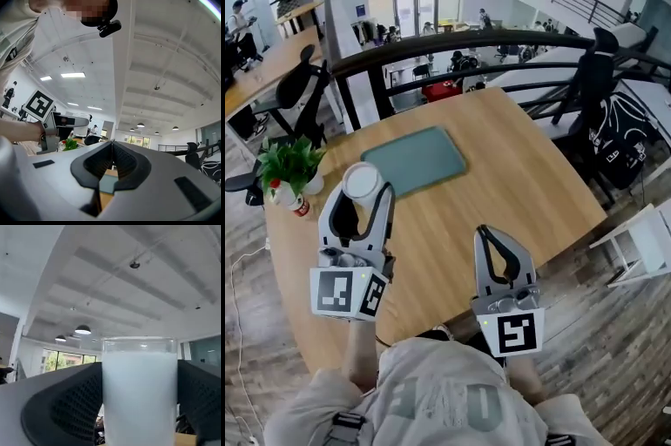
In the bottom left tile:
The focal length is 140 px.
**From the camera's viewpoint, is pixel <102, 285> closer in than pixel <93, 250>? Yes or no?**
No.

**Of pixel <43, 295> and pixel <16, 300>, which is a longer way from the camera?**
Pixel <16, 300>.

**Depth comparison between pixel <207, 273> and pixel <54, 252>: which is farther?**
Pixel <207, 273>.

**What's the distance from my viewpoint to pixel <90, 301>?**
About 18.0 ft.

